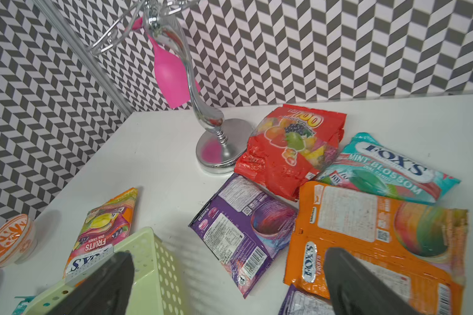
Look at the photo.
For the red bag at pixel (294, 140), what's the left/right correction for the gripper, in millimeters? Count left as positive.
-138
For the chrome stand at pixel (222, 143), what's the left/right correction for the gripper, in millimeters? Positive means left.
-17
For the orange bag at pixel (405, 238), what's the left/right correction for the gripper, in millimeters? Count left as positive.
-218
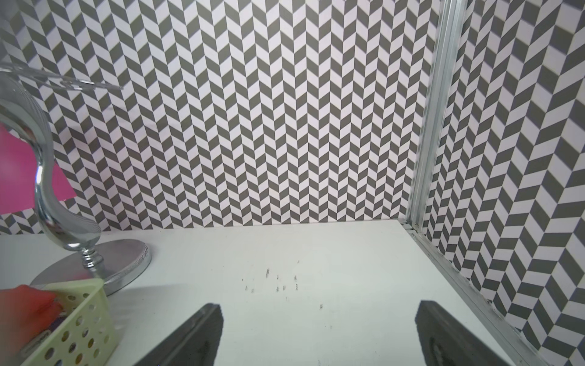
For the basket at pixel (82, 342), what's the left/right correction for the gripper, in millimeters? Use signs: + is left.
222
